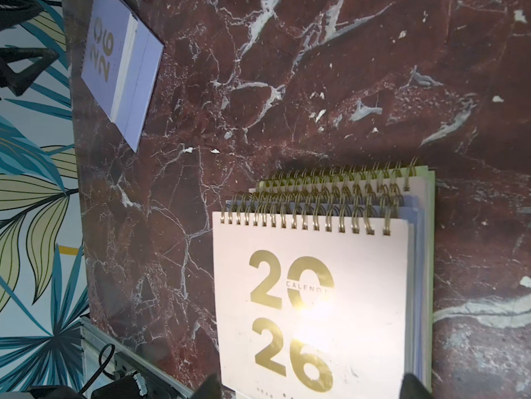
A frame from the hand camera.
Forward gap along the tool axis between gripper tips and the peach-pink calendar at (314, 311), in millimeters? The peach-pink calendar at (314, 311) is 71 millimeters ahead.
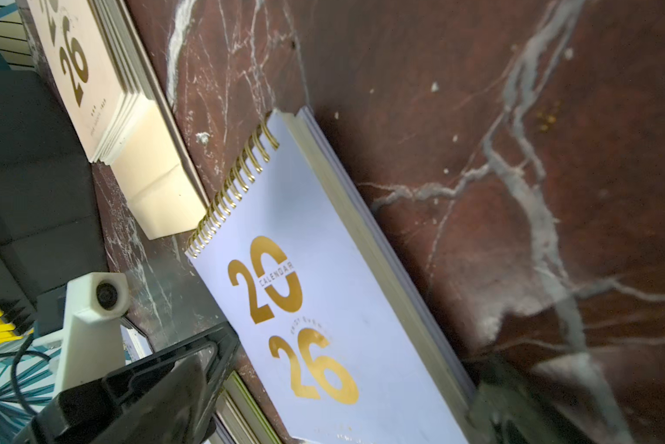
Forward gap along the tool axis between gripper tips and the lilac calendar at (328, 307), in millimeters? The lilac calendar at (328, 307) is 23 millimeters ahead.
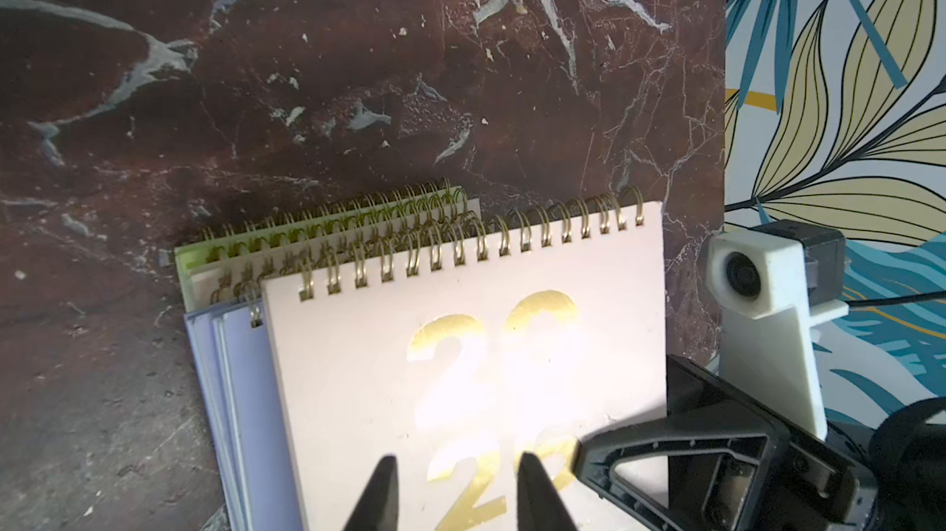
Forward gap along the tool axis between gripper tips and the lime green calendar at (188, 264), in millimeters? The lime green calendar at (188, 264) is 95 millimeters ahead.
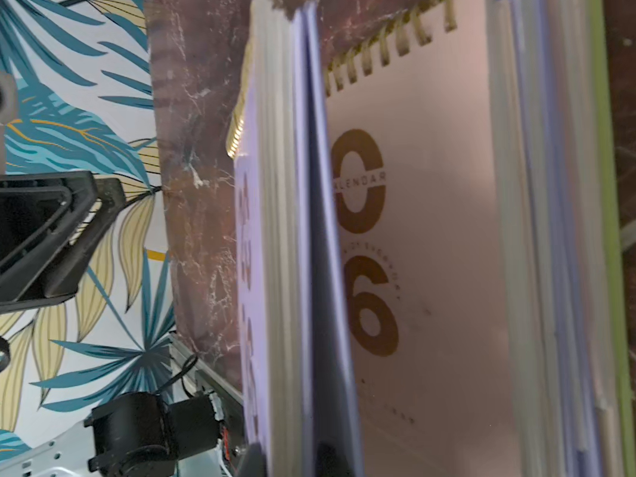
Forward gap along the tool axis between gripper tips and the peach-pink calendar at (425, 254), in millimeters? The peach-pink calendar at (425, 254) is 48 millimeters ahead.
